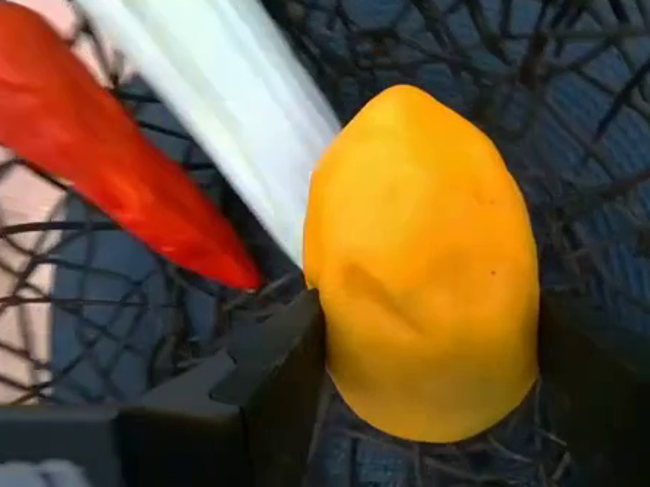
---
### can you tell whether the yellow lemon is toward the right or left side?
Right

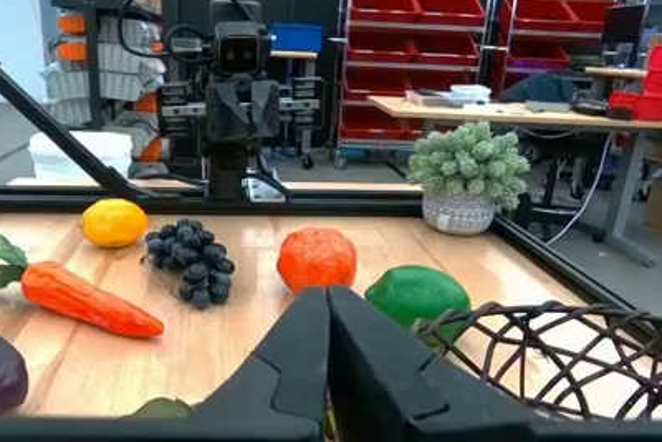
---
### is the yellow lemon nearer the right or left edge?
Left

